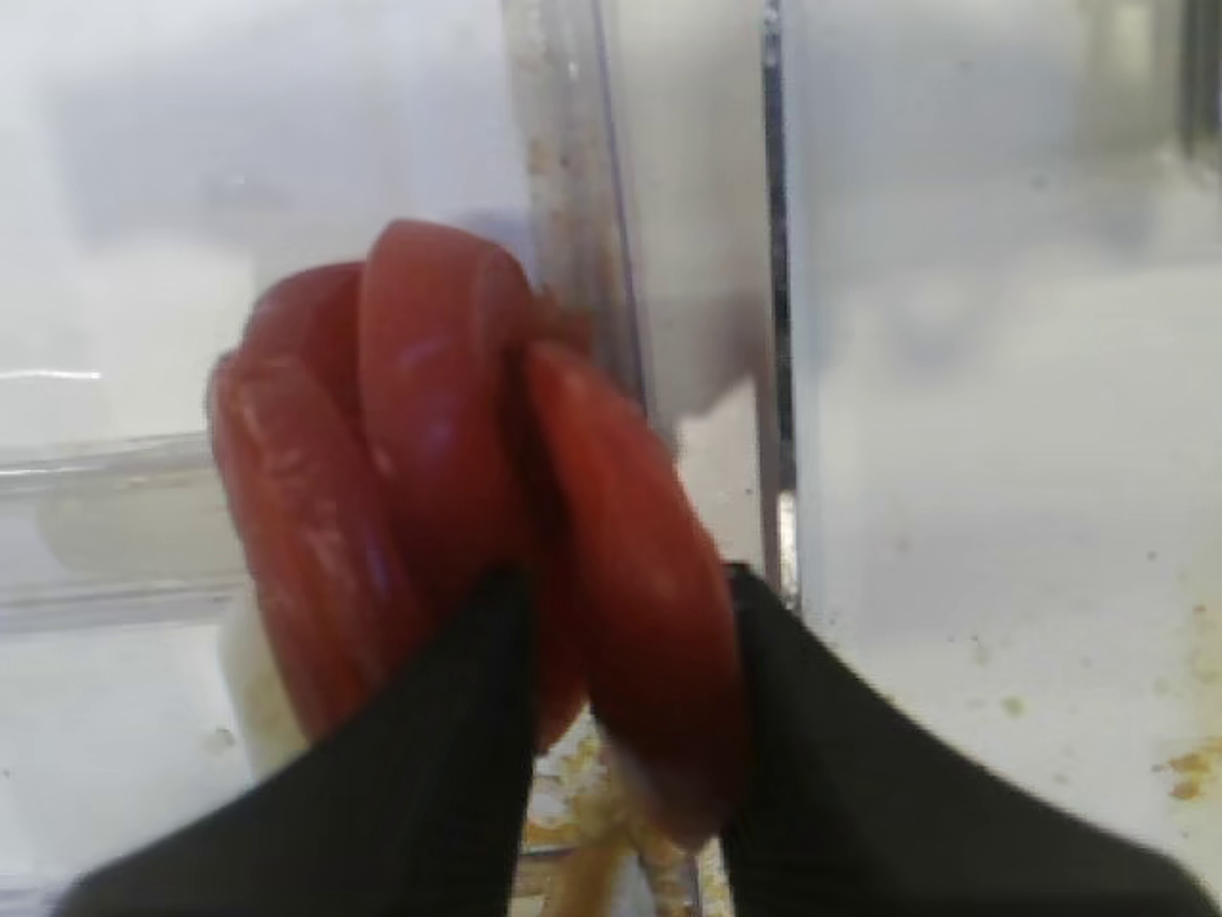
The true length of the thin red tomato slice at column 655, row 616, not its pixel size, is 0.053 m.
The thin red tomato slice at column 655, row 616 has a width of 0.015 m.
